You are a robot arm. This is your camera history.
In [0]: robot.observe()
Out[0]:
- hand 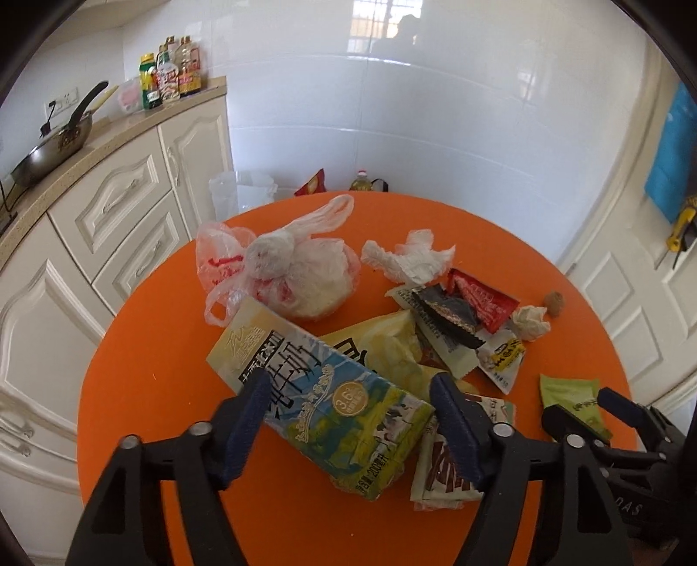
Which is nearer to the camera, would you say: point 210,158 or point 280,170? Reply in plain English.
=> In the comparison between point 210,158 and point 280,170, the closer to the camera is point 210,158.
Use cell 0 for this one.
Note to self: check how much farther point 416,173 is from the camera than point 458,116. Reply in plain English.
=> Depth-wise, point 416,173 exceeds point 458,116 by 21.8 cm.
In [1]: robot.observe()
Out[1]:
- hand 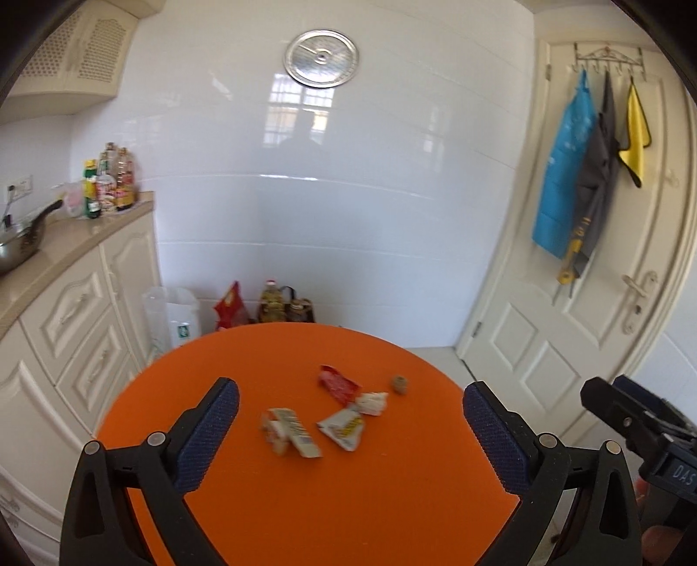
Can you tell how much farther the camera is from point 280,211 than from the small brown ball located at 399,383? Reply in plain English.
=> Taking the small brown ball located at 399,383 as the reference, point 280,211 is farther away by 69.2 cm.
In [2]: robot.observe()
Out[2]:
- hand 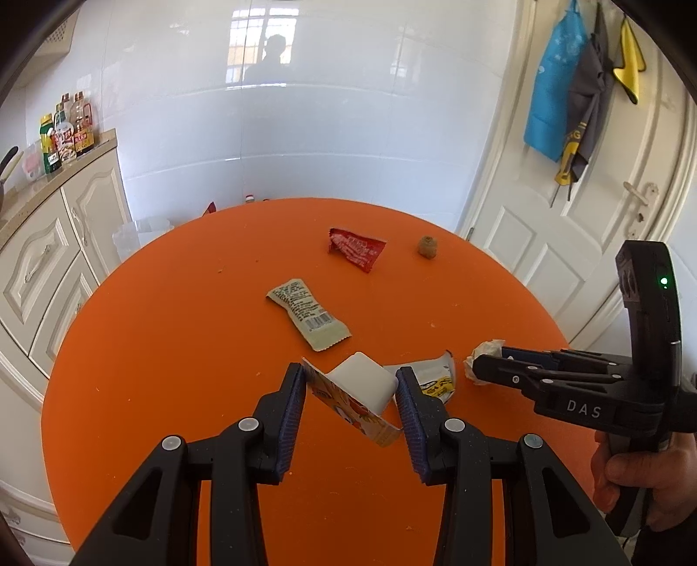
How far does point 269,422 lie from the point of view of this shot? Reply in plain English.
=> The camera is separated from point 269,422 by 7.8 cm.
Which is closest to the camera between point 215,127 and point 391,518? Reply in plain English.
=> Between point 215,127 and point 391,518, the one that comes first in depth is point 391,518.
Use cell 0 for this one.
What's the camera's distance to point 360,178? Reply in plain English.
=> The z-distance from the camera to point 360,178 is 93.5 cm.
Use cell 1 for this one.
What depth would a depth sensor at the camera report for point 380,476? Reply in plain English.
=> The photo places point 380,476 at a depth of 31.3 cm.
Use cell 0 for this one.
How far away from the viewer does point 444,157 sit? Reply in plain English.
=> Seen from the camera, point 444,157 lies at a depth of 79.1 cm.
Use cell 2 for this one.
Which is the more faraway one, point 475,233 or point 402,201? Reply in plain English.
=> Comparing how far point 475,233 and point 402,201 are from the camera, the farther is point 475,233.
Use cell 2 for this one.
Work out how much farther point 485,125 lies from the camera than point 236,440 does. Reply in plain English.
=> The range offset of point 485,125 beyond point 236,440 is 74.5 cm.
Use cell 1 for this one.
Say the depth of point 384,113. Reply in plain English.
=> From the lens, point 384,113 is about 94.7 cm away.
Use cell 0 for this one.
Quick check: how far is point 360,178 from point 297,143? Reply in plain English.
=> The distance of point 360,178 from point 297,143 is about 27.0 cm.
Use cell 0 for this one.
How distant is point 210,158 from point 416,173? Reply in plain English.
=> The real-world distance between point 416,173 and point 210,158 is approximately 71.6 cm.
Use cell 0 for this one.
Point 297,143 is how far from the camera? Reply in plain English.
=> From where the picture was taken, point 297,143 is about 87.7 cm away.
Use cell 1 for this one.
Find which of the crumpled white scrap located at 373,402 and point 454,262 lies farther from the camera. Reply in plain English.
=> Depth comparison of the crumpled white scrap located at 373,402 and point 454,262: the farther is point 454,262.
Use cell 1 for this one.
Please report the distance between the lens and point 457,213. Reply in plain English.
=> Relative to the camera, point 457,213 sits at a depth of 119.6 cm.
